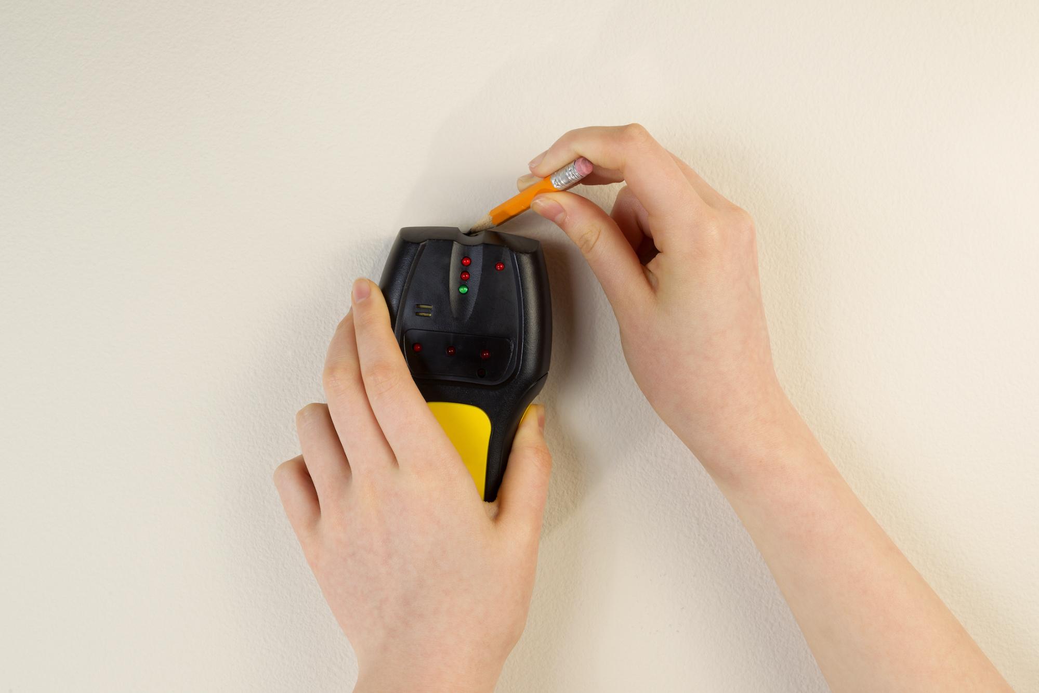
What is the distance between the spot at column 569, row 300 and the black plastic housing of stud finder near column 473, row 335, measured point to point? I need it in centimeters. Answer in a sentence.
My estimate is 5.9 centimeters.

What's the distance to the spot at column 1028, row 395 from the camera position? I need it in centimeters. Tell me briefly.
Close to 40.5 centimeters.

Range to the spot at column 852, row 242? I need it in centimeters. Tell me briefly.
Close to 40.3 centimeters.

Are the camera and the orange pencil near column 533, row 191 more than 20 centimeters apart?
yes

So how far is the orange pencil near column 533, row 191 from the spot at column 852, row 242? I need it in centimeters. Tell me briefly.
16.1 centimeters

